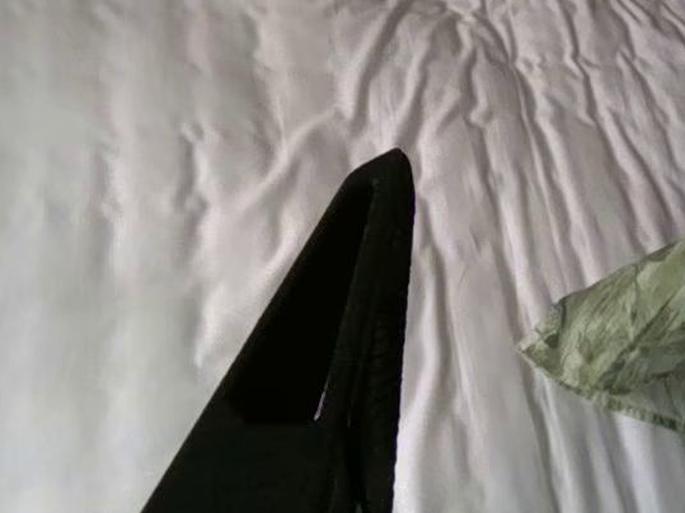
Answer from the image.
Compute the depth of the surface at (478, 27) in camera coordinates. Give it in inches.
32 inches
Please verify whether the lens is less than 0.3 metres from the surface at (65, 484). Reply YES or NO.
NO
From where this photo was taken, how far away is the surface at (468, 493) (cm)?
62 centimetres
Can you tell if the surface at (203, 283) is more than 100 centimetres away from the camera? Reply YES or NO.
NO
